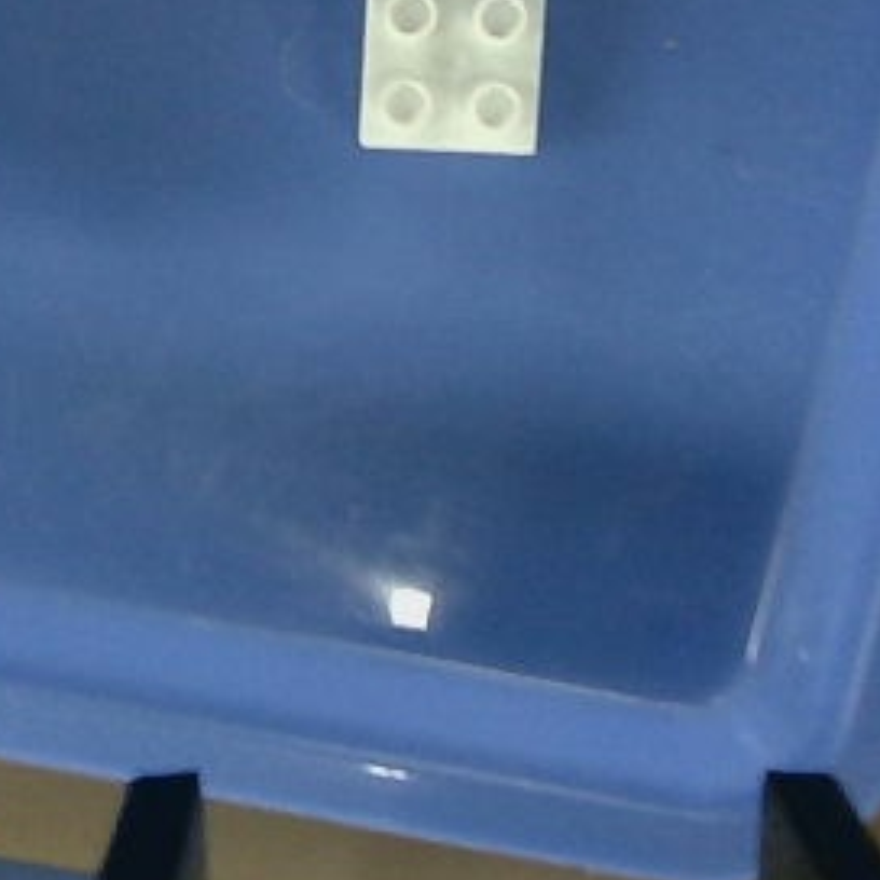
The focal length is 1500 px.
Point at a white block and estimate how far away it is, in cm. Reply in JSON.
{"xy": [451, 37], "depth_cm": 27.1}
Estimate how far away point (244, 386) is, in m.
0.298
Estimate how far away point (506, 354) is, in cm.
29.8
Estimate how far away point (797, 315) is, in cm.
29.7
